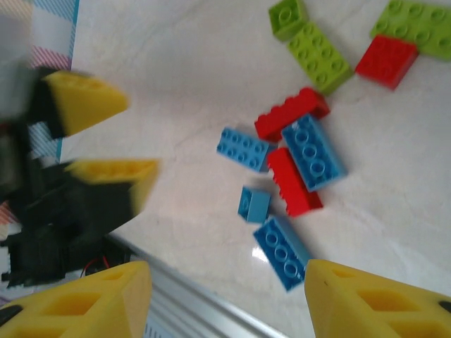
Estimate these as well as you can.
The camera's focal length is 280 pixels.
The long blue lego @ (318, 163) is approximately 3.4 centimeters in width.
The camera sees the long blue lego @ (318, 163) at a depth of 24.5 centimeters.
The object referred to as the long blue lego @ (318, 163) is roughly 6.4 centimeters long.
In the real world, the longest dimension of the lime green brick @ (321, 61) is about 6.5 centimeters.
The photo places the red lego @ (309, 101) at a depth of 24.0 centimeters.
